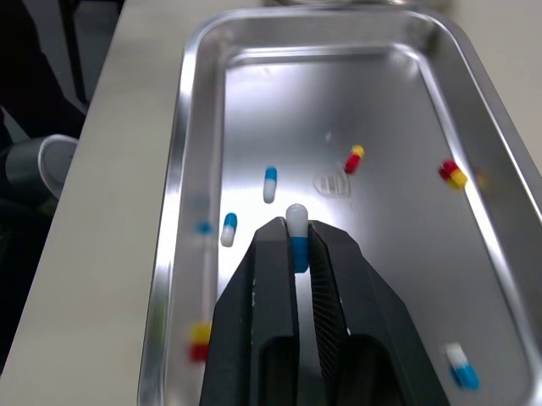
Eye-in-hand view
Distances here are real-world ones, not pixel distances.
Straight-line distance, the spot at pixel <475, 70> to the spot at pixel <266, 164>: 0.167 metres.
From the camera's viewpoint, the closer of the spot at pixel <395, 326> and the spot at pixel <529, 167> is the spot at pixel <395, 326>.
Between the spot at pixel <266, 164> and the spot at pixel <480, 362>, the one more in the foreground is the spot at pixel <480, 362>.
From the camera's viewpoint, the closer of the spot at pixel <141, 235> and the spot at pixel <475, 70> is the spot at pixel <141, 235>.
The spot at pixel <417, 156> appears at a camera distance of 0.224 metres.
